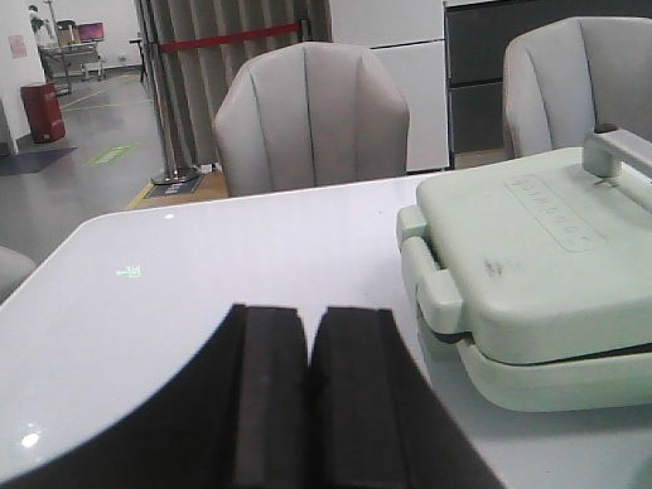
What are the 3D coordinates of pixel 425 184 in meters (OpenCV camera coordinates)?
(0.089, -0.053, 0.550)

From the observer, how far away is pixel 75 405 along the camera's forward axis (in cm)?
47.8

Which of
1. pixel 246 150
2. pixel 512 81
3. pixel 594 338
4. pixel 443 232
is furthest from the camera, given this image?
pixel 246 150

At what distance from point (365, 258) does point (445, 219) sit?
20.0 centimetres

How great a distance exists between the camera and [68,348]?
55.9cm

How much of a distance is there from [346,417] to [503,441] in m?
0.336

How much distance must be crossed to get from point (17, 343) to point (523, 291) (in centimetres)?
46.2

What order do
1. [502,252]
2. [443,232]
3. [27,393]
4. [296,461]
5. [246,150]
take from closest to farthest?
[296,461], [502,252], [443,232], [27,393], [246,150]

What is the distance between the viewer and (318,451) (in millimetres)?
79

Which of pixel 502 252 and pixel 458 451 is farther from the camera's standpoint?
pixel 502 252

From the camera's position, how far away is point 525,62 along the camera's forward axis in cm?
131.5

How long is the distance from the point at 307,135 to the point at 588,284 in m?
1.320

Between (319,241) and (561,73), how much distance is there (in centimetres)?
88.6

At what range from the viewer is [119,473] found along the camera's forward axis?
67 mm

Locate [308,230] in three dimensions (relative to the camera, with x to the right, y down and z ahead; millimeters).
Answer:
(-22, -18, 770)

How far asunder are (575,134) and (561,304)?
113.0cm

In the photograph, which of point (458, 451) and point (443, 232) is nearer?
point (458, 451)

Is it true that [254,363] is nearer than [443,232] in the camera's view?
Yes

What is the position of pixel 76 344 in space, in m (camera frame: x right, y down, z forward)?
(-0.227, 0.091, 0.565)

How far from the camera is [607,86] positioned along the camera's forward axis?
1.358 metres

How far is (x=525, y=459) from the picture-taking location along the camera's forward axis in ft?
1.223

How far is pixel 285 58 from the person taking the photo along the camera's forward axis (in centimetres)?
158.4

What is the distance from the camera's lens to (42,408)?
0.479 meters
